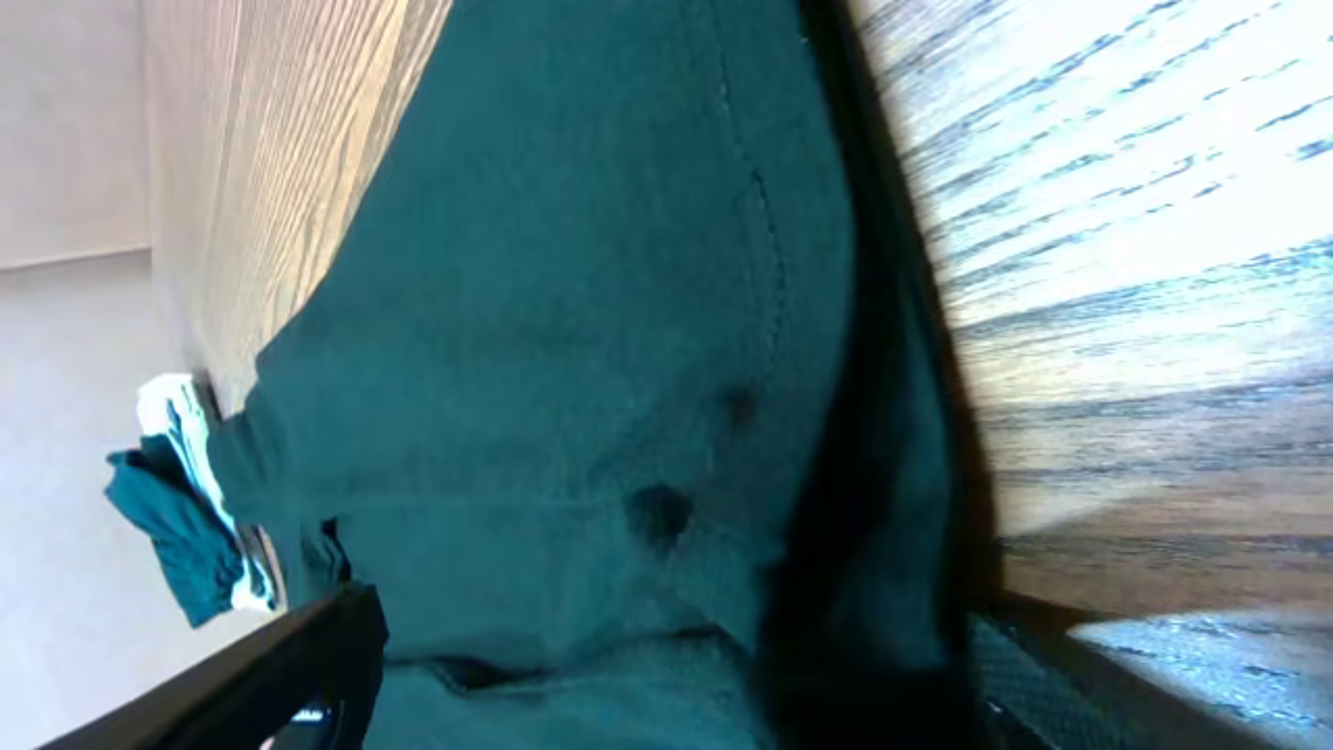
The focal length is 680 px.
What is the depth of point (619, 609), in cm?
15.3
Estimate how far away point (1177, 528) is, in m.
0.073
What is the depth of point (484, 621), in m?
0.231
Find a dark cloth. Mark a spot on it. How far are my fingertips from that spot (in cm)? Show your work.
Where the fingertips would meet: at (659, 621), depth ≈ 9.5 cm
Dark cloth: at (151, 492), depth ≈ 70.6 cm
Ahead = object depth − fingertip depth = 70.6 − 9.5 = 61.1 cm
Right of the fingertips ≈ -53.8 cm
Down from the fingertips ≈ 9.2 cm
Straight-line distance = √(ahead² + right² + down²) = √(61.1² + (-53.8)² + 9.2²) = 81.9 cm
